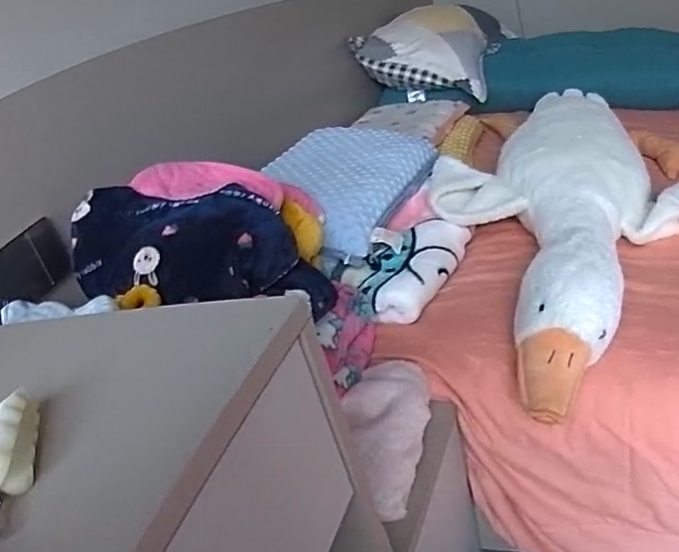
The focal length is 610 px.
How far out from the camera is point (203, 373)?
35.6 cm

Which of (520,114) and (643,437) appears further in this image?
(520,114)

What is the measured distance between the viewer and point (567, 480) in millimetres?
728

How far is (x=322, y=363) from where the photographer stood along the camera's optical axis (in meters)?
0.428

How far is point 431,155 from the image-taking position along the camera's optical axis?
1159mm

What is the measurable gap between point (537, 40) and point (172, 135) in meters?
1.291

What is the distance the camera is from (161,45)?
100.7 centimetres

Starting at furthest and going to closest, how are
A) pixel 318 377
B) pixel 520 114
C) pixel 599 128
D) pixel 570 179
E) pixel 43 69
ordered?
pixel 520 114 > pixel 599 128 > pixel 570 179 > pixel 43 69 > pixel 318 377

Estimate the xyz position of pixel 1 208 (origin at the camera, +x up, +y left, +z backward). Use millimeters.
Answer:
(109, 436, -706)

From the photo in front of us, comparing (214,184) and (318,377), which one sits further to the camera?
(214,184)

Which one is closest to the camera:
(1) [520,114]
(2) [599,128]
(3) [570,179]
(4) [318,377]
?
(4) [318,377]

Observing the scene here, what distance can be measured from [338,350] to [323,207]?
248mm

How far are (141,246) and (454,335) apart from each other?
0.411 meters

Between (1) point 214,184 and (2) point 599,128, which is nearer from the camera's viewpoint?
(1) point 214,184

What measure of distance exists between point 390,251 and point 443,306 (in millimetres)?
118

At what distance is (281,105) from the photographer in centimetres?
137.7

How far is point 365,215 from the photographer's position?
0.905 metres

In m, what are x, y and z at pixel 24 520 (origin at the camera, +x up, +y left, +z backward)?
(-0.121, 0.175, -0.279)

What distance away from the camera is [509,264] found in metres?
0.920

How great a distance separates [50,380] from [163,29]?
0.809 m

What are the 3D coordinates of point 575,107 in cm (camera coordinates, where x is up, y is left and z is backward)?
(34.5, -44.1, -109.5)

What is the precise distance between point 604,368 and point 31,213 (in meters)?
0.764

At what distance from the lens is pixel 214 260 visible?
0.637m
